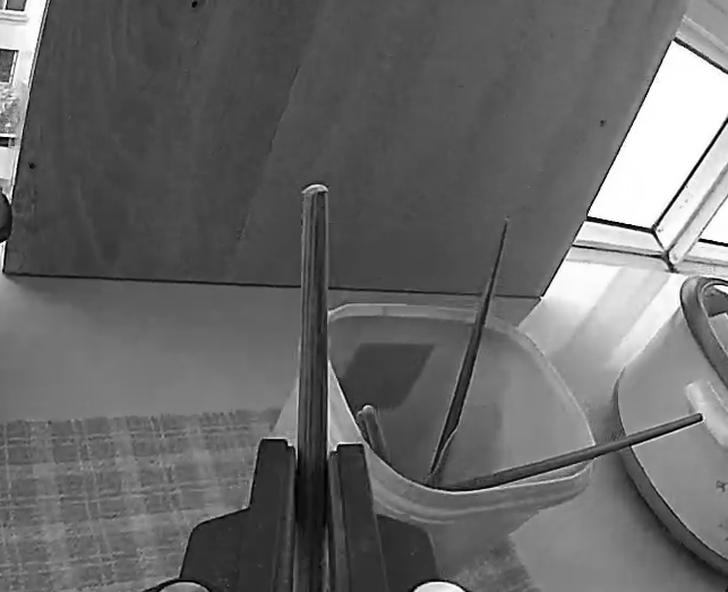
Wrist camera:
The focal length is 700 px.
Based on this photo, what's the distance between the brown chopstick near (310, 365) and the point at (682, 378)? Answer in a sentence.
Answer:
In the real scene, the brown chopstick near (310, 365) and the point at (682, 378) are separated by 0.462 m, point to point.
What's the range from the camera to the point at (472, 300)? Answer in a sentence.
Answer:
The estimated depth of the point at (472, 300) from the camera is 0.690 m.
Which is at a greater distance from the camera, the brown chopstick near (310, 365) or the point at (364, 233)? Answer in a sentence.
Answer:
Of the brown chopstick near (310, 365) and the point at (364, 233), the more remote from the camera is the point at (364, 233).
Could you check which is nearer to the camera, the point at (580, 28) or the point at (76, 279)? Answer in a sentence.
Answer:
Checking the point at (580, 28) against the point at (76, 279), the one with less depth is the point at (76, 279).
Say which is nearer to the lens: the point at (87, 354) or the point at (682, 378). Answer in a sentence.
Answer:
In the comparison between the point at (87, 354) and the point at (682, 378), the closer to the camera is the point at (87, 354).
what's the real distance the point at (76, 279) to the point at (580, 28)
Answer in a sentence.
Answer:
The distance of the point at (76, 279) from the point at (580, 28) is about 0.458 m.
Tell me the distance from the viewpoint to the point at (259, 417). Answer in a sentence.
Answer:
The distance between the lens and the point at (259, 417) is 0.443 m.
